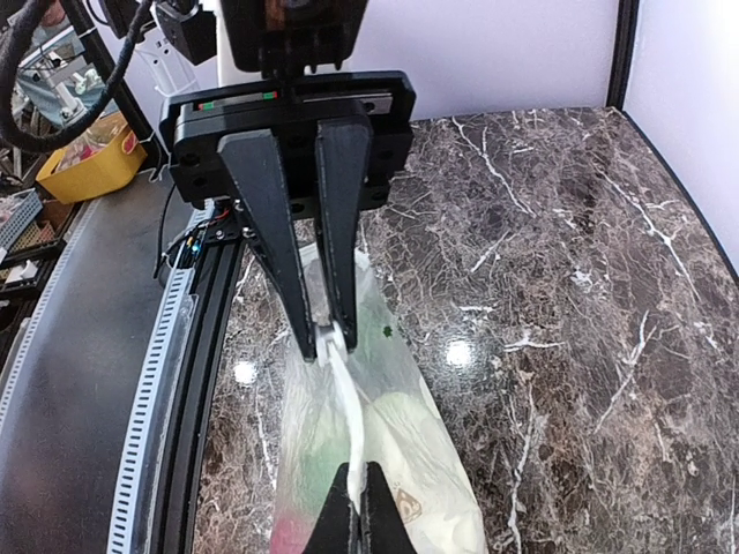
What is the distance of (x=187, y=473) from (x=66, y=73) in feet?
2.958

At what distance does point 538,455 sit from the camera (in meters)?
0.331

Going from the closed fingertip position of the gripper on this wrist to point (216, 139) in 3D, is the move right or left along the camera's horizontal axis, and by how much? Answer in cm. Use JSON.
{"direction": "left", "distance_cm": 5.0}

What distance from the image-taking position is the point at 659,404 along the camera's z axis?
32.1cm

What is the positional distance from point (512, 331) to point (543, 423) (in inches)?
4.32

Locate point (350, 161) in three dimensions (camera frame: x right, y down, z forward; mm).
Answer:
(-3, -39, 128)

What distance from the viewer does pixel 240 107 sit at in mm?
130

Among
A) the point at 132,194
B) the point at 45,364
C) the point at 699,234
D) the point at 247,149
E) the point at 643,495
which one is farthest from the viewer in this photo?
the point at 132,194

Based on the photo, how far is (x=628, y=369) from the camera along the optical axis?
35.4 cm

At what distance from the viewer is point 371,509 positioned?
0.070 metres

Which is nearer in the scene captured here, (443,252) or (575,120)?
(443,252)

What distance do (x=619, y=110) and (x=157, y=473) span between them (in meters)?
1.015

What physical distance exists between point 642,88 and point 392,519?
83.2 cm

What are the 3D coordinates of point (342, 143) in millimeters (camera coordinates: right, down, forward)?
(-5, -45, 127)

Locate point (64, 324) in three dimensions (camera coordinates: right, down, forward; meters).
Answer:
(-0.533, 0.085, 0.577)

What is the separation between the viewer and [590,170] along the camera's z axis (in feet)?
1.768

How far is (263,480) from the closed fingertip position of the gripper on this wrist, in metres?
0.337

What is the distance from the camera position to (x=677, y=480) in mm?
270

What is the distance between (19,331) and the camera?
597mm

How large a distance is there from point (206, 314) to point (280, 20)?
49.1cm

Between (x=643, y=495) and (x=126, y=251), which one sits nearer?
(x=643, y=495)

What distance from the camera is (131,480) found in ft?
1.270

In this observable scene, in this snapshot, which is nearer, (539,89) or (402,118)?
(402,118)

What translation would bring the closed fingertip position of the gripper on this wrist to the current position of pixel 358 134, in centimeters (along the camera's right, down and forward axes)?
(0.0, -10.1, 3.5)

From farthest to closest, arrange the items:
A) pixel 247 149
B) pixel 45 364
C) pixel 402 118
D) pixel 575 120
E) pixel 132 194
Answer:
1. pixel 132 194
2. pixel 575 120
3. pixel 45 364
4. pixel 402 118
5. pixel 247 149

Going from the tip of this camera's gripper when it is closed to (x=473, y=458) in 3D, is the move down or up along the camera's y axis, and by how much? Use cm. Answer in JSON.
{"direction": "down", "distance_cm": 12.3}

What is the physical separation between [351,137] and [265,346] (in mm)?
384
